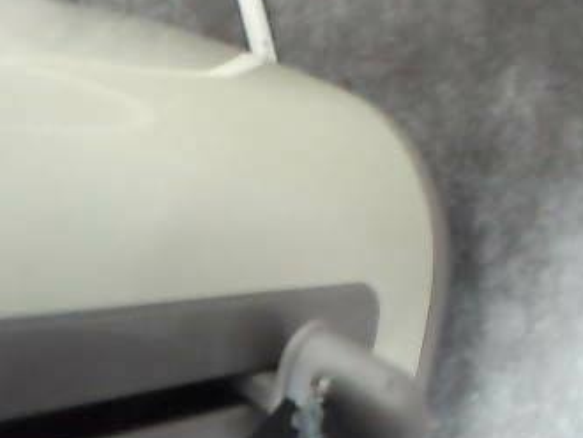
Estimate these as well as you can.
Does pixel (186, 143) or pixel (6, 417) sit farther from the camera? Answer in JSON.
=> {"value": "pixel (186, 143)"}
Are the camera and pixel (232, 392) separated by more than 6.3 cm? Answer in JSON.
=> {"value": true}
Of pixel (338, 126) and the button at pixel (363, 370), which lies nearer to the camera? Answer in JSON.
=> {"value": "button at pixel (363, 370)"}
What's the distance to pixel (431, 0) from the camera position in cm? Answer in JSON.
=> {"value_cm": 20.5}
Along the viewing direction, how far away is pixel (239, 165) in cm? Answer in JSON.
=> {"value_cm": 14.2}
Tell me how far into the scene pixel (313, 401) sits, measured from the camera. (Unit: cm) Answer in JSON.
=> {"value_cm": 12.5}
